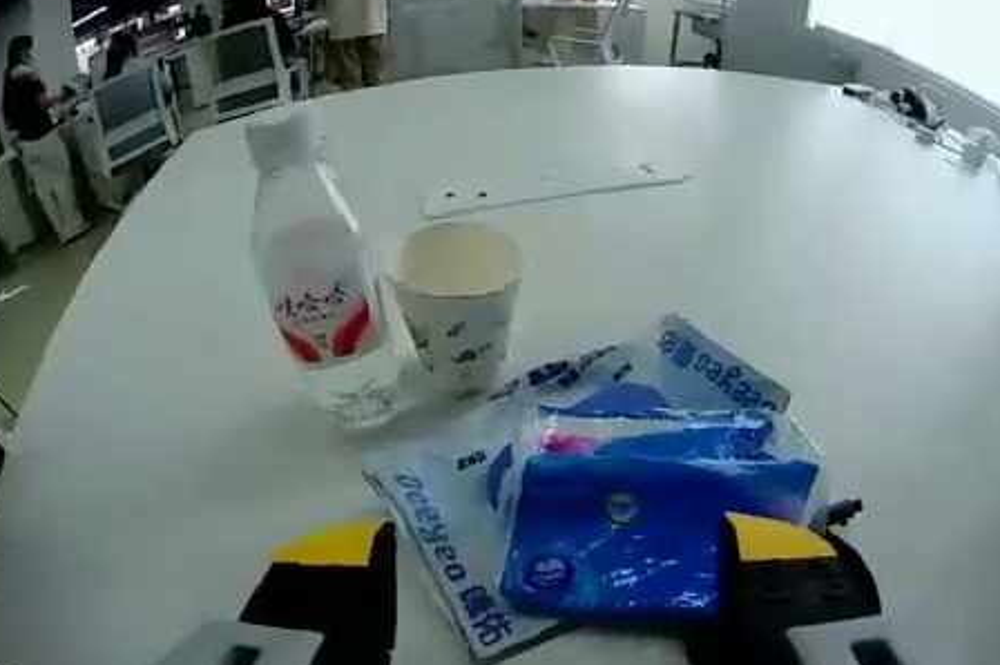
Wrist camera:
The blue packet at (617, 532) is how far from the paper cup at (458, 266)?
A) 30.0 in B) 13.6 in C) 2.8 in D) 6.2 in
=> D
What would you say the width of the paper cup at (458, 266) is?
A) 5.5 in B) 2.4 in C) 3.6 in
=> B
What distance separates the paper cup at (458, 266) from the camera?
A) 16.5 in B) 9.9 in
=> B
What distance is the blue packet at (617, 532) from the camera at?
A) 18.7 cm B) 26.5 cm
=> A
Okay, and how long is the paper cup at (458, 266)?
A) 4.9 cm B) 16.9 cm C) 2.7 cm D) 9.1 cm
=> D
